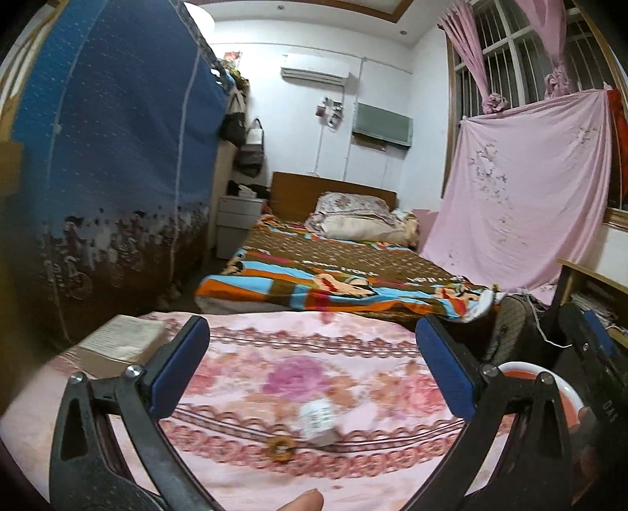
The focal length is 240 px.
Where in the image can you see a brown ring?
(280, 448)

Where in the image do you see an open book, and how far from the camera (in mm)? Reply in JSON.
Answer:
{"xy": [122, 342], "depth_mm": 207}

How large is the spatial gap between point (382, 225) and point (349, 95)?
1.609 metres

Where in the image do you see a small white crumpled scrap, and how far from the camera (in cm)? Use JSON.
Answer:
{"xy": [317, 423], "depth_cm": 18.1}

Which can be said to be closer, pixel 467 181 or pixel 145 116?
pixel 145 116

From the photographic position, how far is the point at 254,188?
2.402 meters

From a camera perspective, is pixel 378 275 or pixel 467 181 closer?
pixel 378 275

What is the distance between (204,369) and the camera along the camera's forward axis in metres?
0.244

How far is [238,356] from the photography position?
0.894 ft

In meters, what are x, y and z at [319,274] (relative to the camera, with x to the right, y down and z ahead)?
(0.042, 0.104, 1.037)

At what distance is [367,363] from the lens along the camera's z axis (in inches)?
11.33

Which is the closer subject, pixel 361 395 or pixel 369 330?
pixel 361 395

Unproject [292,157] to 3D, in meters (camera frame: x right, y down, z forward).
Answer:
(-0.188, -1.023, 2.504)

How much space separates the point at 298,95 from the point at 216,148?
1366 millimetres

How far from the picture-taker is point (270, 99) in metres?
2.323

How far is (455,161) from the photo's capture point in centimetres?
161.3

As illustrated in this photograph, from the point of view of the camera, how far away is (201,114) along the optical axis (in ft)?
3.907

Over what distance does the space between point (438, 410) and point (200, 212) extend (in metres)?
1.645

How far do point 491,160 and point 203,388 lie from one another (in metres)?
1.846

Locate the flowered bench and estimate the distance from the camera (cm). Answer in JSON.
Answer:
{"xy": [353, 354], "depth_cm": 30.1}

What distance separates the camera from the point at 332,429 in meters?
0.182
